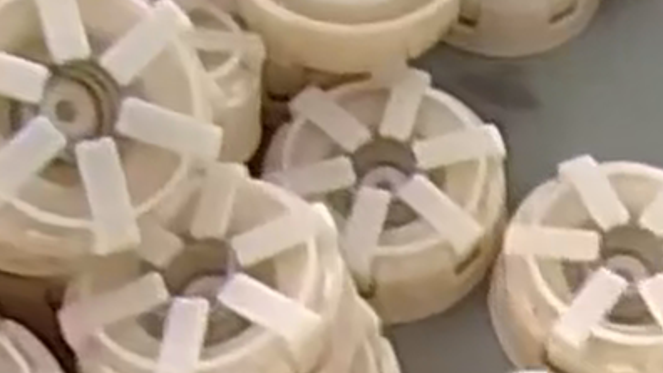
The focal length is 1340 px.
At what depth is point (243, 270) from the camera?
0.295 meters

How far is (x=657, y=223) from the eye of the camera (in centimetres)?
32.4

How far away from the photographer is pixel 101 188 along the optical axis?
27.4cm

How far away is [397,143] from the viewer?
0.339 m

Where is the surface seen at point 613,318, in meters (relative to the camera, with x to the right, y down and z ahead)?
(0.066, 0.031, 0.313)

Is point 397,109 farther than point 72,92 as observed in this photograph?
Yes

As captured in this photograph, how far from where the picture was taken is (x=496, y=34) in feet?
1.215

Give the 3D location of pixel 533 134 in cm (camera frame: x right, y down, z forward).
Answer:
(5.5, -1.4, 36.2)

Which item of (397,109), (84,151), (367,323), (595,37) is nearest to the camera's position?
(84,151)

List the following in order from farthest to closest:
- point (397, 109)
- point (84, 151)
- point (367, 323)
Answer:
point (397, 109)
point (367, 323)
point (84, 151)

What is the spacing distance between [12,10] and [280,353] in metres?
0.089

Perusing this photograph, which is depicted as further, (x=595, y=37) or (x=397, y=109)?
(x=595, y=37)

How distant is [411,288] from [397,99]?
0.165 feet

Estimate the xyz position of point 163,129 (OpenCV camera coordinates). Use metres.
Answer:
(-0.035, -0.012, 0.281)

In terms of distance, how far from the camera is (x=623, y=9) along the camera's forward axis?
39.1 centimetres

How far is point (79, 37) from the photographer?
0.895 ft

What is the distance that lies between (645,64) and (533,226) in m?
0.086

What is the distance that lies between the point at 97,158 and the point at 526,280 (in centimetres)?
10.7

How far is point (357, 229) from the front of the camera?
32.6 centimetres

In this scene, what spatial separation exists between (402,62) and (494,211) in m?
0.045

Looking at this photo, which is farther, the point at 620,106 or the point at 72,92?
the point at 620,106

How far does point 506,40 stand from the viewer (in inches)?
14.63
